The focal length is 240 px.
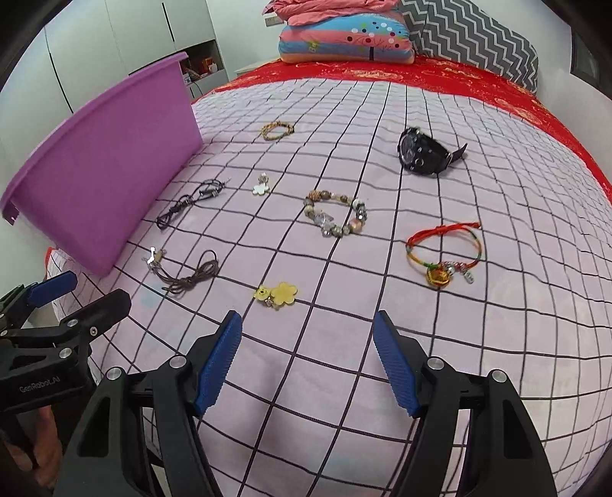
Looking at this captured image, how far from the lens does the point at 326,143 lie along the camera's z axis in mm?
301

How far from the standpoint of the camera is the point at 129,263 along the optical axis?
226 millimetres

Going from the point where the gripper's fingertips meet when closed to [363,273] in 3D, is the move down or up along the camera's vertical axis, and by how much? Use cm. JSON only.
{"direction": "up", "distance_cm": 2.7}

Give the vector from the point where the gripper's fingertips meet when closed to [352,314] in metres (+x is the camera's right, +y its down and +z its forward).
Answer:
(0.031, 0.002, 0.035)

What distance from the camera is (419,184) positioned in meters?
0.237

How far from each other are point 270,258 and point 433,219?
0.521ft

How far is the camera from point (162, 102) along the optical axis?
0.233 meters

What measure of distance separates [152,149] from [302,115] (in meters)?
0.272

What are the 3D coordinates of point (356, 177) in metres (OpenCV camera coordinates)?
(0.056, -0.096, 0.254)

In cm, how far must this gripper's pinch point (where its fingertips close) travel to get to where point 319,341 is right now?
3.4

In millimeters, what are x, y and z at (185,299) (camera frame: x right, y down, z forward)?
(-111, 36, 192)

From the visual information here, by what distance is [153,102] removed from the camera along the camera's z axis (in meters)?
0.217

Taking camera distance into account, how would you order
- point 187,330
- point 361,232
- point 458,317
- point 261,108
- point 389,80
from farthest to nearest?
point 389,80
point 261,108
point 361,232
point 187,330
point 458,317

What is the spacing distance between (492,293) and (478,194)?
0.426 feet

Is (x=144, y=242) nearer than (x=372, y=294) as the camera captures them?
No

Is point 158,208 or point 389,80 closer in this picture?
point 158,208

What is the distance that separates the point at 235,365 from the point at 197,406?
10.1 cm

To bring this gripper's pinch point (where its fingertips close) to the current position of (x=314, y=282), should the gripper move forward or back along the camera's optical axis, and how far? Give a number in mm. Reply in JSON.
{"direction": "forward", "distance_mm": 53}

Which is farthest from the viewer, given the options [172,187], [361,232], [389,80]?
[389,80]

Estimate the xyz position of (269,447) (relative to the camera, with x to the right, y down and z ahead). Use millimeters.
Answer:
(-25, 124, 118)

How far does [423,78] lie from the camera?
578mm

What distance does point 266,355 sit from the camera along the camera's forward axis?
155mm

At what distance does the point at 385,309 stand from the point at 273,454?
0.131m

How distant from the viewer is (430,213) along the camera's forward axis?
207 millimetres

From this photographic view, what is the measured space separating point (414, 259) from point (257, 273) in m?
0.132

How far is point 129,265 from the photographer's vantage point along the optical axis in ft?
0.736

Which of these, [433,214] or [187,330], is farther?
[433,214]
